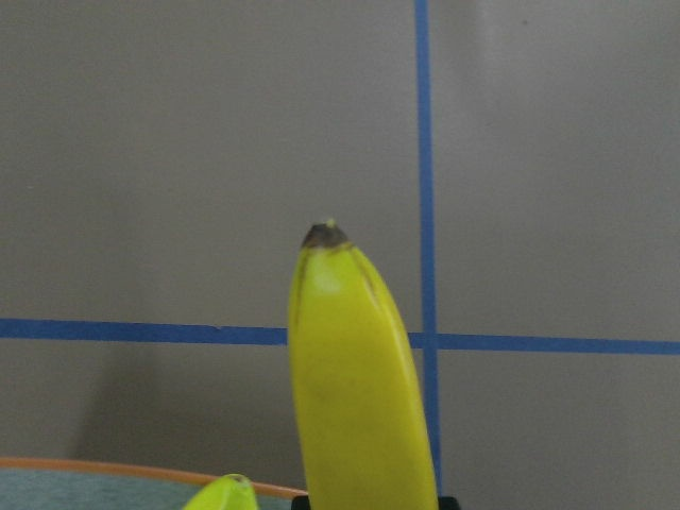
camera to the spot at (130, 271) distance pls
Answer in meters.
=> It's 0.276m away.
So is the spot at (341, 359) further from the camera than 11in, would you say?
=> No
